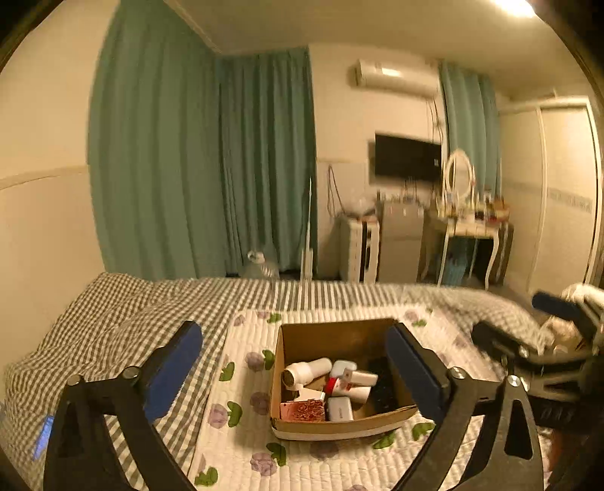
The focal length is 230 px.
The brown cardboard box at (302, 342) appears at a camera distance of 428 mm.
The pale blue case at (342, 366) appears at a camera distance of 410 mm.
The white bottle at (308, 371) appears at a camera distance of 367 mm.
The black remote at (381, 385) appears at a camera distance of 367 mm.
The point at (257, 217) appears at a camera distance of 2358 mm.
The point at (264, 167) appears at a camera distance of 2164 mm.
